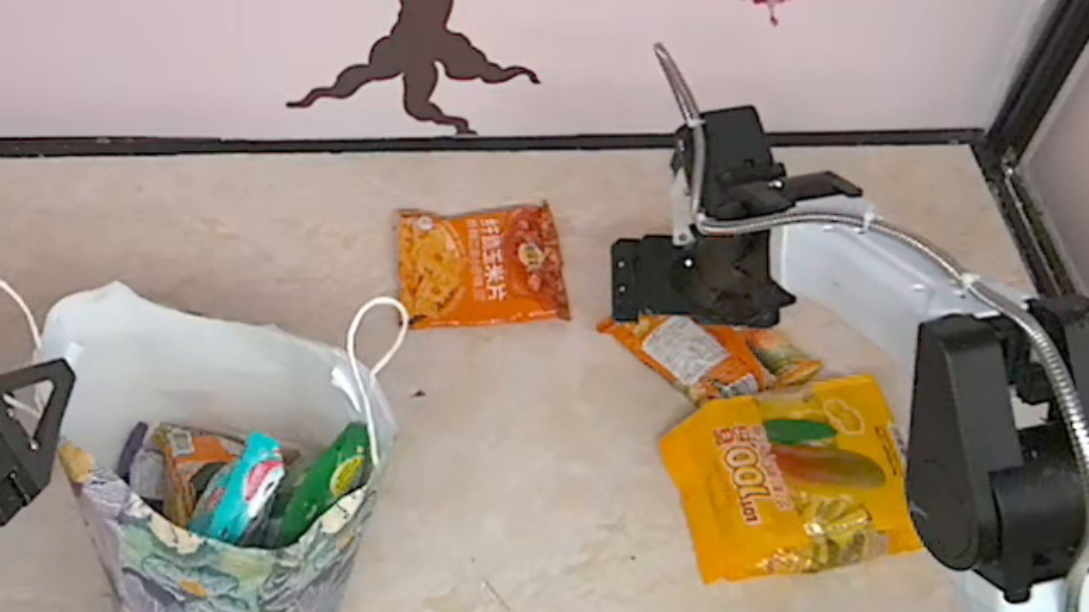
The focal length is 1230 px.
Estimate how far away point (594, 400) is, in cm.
104.5
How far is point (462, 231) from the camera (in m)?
1.13
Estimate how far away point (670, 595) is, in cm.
93.7
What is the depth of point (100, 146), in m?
1.27
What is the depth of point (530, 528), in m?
0.97
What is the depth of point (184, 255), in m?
1.15
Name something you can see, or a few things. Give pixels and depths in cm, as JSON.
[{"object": "patterned paper gift bag", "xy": [226, 478], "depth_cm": 73.8}, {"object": "green white snack bag", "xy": [343, 465], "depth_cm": 77.2}, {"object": "orange mango snack bag", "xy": [192, 456], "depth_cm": 90.5}, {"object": "teal snack packet", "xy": [251, 499], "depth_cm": 73.9}, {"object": "orange snack packet", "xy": [497, 265], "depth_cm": 110.8}]
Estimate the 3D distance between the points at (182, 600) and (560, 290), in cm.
50.6
